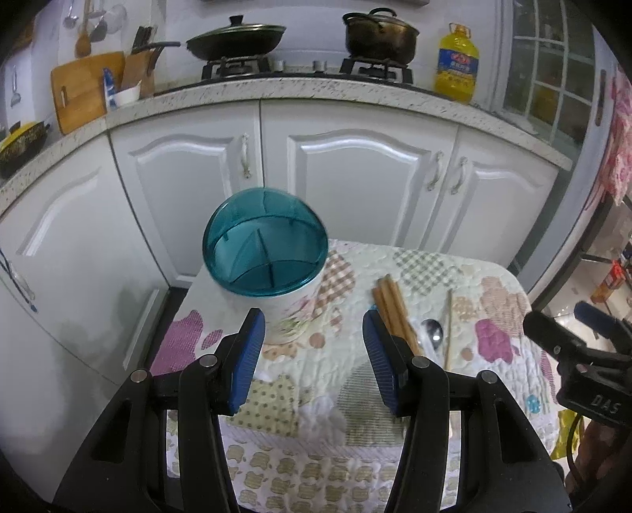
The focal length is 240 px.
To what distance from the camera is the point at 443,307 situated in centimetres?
31.4

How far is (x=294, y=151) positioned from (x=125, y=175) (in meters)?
0.496

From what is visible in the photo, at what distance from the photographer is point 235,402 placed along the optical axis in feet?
0.213

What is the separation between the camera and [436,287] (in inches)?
13.43

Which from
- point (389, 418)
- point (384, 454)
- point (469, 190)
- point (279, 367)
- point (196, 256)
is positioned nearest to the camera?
point (384, 454)

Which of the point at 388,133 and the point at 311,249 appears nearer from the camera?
the point at 311,249

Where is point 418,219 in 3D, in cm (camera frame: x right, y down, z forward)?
(28.2, -10.2, 60.4)

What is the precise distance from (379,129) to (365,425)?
511 mm

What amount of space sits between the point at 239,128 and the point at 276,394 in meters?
0.490

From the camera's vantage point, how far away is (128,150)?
0.461 meters

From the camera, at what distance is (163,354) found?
247mm

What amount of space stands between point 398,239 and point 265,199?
0.498 metres

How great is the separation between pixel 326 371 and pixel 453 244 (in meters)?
0.606

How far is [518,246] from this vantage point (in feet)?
2.116

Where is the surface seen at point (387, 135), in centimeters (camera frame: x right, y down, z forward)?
(15.9, -25.9, 45.4)

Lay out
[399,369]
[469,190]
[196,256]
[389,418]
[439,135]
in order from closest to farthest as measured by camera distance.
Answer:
[399,369]
[389,418]
[439,135]
[469,190]
[196,256]

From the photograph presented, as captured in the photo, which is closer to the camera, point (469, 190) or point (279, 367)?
point (279, 367)

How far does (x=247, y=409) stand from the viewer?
8.32 inches

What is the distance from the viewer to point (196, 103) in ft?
1.264

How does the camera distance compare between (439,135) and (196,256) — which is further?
(196,256)

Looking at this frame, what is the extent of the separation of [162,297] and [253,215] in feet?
2.531

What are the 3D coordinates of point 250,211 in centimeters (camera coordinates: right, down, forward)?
(-6.8, -5.1, 25.7)

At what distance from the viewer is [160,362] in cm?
23.7
